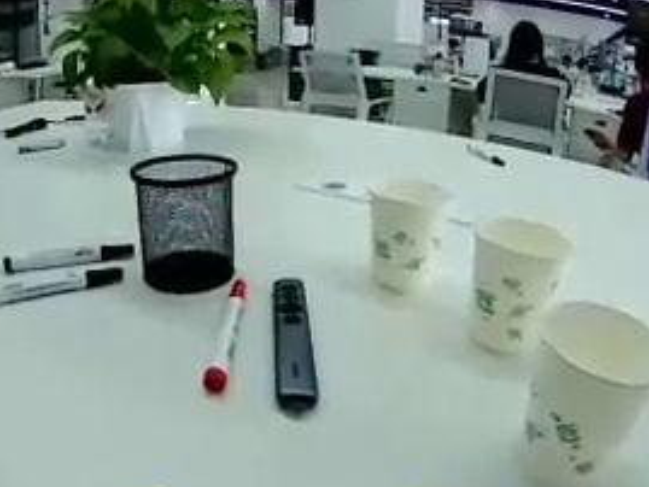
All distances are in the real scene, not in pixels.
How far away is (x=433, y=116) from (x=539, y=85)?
863mm

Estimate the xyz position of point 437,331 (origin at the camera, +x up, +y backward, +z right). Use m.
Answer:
(-0.065, -0.374, 0.086)

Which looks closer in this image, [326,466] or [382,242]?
[326,466]

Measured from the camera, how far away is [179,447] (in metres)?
0.25

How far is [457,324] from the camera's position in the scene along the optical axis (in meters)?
0.39

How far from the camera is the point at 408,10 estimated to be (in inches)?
194.52

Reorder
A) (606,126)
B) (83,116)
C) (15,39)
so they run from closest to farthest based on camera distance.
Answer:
(83,116)
(606,126)
(15,39)

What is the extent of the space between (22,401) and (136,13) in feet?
2.32

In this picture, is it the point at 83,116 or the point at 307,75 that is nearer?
the point at 83,116

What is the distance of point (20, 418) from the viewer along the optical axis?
9.78 inches

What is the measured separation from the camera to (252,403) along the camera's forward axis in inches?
11.32

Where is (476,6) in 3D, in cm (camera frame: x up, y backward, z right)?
(303.0, -581.6, 200.4)

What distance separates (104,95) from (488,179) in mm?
697

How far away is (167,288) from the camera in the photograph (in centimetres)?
40.5

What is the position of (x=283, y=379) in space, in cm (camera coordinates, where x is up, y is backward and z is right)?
(-8.1, -29.3, -2.3)

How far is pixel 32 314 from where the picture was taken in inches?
14.04

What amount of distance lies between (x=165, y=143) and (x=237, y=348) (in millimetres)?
661

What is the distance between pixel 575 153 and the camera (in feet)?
8.80

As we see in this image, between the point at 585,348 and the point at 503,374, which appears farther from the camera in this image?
the point at 503,374

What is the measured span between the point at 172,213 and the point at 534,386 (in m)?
0.28

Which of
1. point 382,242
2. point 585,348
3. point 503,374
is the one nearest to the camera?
point 585,348

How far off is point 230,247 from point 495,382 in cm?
24.0

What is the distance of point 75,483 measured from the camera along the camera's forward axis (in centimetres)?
21.2
